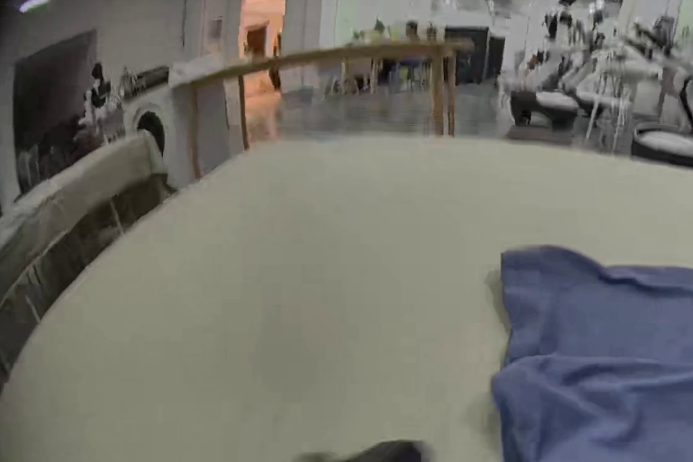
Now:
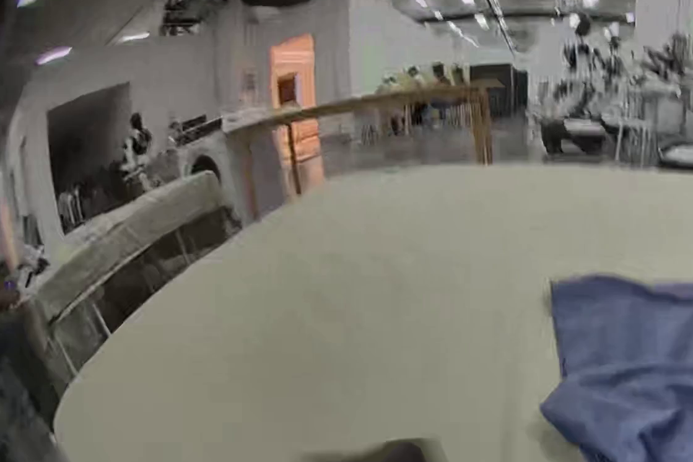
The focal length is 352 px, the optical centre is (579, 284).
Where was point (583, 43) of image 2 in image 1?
[566, 12]
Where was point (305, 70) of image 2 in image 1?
[274, 21]
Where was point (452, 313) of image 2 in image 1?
[319, 407]
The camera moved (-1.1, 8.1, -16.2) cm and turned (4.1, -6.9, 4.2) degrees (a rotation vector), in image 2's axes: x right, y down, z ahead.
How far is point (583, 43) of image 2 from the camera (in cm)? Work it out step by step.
Same point in image 1: (566, 12)
Lens distortion: too large to triangulate
Depth ≈ 323.6 cm
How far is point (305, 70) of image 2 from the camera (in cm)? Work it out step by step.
Same point in image 1: (274, 21)
Lens distortion: too large to triangulate
Depth ≈ 462.0 cm
